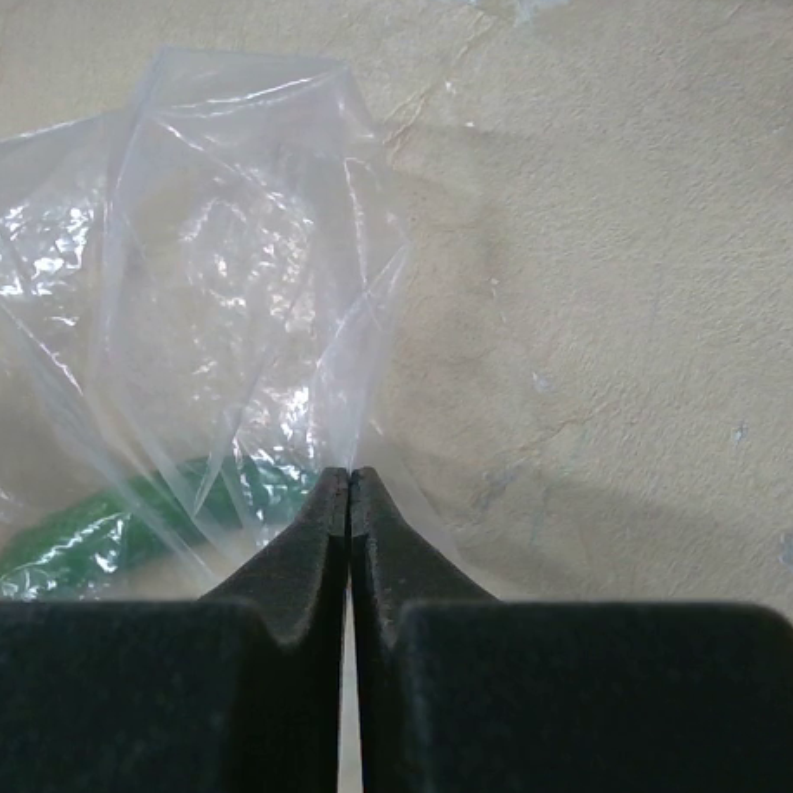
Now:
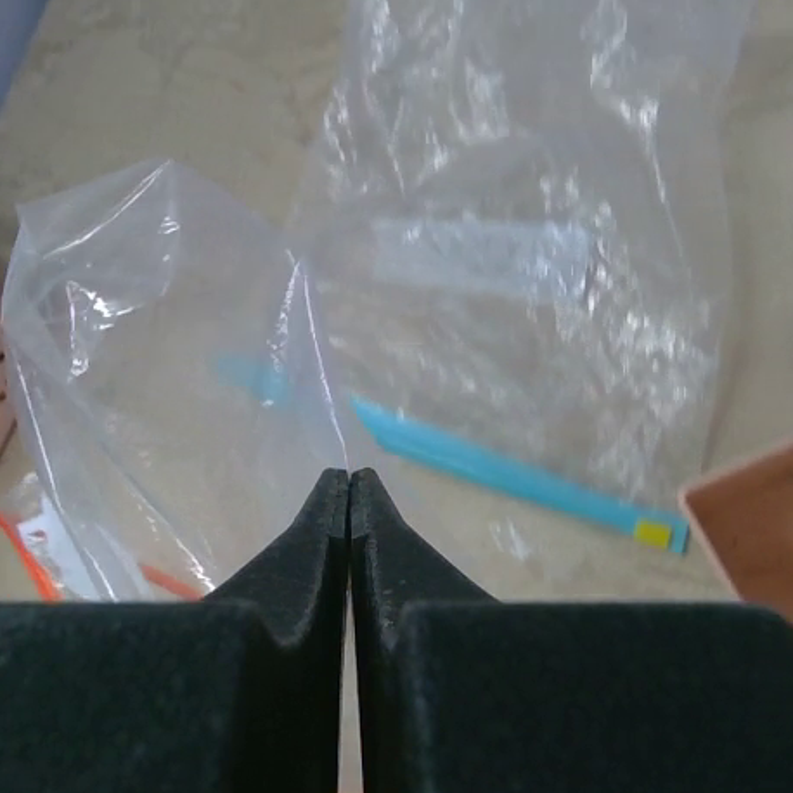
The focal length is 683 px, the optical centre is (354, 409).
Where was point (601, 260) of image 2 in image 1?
out of view
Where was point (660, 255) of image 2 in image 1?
out of view
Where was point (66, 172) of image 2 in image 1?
out of view
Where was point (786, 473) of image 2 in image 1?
out of view
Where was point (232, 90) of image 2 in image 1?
out of view
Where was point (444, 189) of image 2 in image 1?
out of view
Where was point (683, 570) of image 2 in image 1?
out of view
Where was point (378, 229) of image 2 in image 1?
out of view
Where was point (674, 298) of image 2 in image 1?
out of view
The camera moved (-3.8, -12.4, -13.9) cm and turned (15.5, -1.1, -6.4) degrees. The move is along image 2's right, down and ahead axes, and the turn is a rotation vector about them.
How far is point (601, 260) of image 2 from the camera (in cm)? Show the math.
In image 1: out of view, so can't triangulate
Estimated depth ≈ 33.6 cm
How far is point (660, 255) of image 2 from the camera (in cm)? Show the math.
In image 1: out of view, so can't triangulate
Estimated depth ≈ 32.4 cm
